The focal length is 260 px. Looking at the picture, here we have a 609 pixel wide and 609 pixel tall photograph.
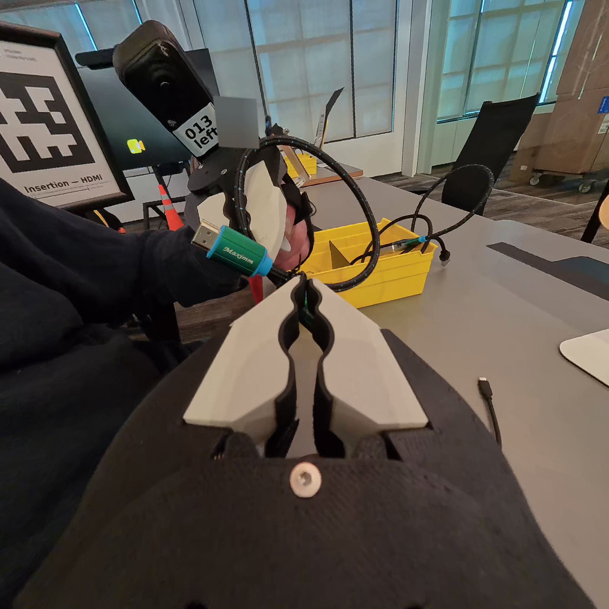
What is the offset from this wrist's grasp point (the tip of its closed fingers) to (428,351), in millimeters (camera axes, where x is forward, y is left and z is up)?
(236, -188, -87)

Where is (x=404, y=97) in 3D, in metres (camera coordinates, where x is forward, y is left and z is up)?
(4.402, -1.724, 3.560)

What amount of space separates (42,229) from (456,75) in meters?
5.946

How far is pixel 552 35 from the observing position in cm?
394.5

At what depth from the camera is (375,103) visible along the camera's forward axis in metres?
4.439

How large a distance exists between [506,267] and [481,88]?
18.698 feet

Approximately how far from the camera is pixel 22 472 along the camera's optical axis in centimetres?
17.6

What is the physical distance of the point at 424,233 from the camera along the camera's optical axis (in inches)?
30.93

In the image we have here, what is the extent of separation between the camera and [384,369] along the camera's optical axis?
0.078m

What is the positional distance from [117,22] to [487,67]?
5.527 meters

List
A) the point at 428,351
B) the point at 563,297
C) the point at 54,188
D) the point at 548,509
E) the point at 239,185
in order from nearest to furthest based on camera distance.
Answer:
the point at 239,185 < the point at 548,509 < the point at 428,351 < the point at 563,297 < the point at 54,188

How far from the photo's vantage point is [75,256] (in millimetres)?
324

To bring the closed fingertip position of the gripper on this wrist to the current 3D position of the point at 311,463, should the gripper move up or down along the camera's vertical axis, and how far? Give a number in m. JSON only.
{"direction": "down", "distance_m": 0.047}

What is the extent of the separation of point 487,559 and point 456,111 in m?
6.079

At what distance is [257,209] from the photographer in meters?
0.168

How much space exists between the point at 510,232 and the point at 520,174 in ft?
12.884

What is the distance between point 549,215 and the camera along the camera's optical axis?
2.428 metres

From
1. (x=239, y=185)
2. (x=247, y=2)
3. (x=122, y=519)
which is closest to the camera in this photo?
(x=122, y=519)

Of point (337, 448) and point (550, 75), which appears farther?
point (550, 75)

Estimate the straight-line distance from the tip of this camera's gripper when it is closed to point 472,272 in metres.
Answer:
0.545

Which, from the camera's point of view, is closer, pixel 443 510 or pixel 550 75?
pixel 443 510

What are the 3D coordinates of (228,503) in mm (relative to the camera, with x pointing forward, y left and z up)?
(46, 14, -36)

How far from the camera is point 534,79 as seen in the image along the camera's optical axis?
4.163 m

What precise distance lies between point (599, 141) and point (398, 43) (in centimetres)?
324.9

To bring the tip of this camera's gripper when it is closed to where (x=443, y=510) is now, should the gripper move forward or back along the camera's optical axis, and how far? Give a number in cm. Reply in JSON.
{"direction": "back", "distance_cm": 10.7}

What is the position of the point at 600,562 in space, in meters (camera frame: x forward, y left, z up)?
(0.194, -0.224, -0.195)

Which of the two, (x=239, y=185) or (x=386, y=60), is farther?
(x=386, y=60)
